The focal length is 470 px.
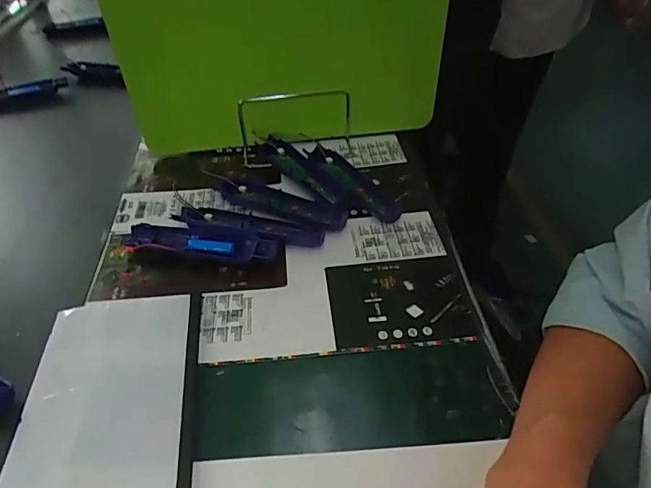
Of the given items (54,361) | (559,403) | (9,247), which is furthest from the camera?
(9,247)

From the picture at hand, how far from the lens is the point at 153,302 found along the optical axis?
18.30 inches

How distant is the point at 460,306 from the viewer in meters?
0.452

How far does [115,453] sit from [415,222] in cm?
37.2

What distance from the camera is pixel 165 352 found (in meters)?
0.421

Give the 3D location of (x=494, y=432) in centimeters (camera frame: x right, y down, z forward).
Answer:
(12.8, 14.3, 36.5)

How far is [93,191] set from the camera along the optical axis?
0.994 metres

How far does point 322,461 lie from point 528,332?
3.941ft

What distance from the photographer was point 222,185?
576 millimetres

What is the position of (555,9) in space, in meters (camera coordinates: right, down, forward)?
(0.510, -0.521, 1.073)

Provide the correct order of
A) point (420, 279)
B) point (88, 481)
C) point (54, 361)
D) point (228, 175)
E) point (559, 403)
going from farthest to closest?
1. point (228, 175)
2. point (420, 279)
3. point (54, 361)
4. point (88, 481)
5. point (559, 403)

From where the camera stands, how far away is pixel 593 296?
0.367 meters

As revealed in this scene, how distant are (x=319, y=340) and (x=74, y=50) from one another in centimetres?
109.8

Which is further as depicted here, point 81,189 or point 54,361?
point 81,189

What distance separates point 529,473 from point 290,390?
187 millimetres

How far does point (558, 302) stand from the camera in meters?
0.392

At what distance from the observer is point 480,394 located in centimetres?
38.9

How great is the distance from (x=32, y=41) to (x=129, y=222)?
1.066 m

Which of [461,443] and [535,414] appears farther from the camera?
[461,443]

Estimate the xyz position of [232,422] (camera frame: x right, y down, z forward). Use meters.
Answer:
(-0.074, 0.142, 0.374)

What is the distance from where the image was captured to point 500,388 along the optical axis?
39.4 cm

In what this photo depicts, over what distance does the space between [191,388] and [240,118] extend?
41.2 cm
